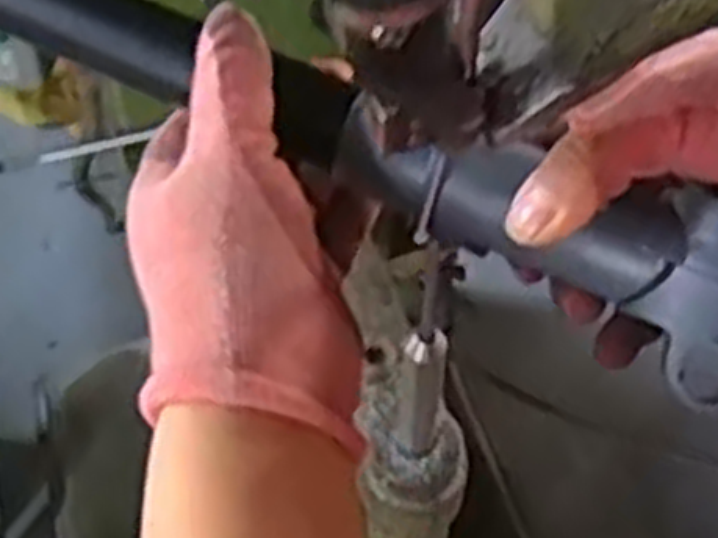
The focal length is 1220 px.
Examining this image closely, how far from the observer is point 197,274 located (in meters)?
0.330

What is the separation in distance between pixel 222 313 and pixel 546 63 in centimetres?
10.8

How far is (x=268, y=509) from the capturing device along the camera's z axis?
0.312 meters

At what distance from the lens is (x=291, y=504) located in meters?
0.319

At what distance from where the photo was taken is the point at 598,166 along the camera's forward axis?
0.343 meters

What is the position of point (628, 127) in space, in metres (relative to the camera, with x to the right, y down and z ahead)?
(0.076, -0.040, 0.342)

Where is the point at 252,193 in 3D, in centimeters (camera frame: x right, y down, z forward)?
(-2.9, -2.1, 33.9)

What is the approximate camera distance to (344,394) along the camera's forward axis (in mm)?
344

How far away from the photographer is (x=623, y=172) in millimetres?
345

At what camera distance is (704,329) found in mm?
347

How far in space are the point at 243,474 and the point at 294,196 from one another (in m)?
0.084

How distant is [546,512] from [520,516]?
1.20 inches

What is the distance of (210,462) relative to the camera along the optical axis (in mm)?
310

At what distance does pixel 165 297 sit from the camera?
0.334 meters

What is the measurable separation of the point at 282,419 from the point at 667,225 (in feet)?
0.419

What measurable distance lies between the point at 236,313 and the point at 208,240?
22 mm

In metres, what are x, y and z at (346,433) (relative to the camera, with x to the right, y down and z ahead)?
(-0.003, 0.046, 0.336)
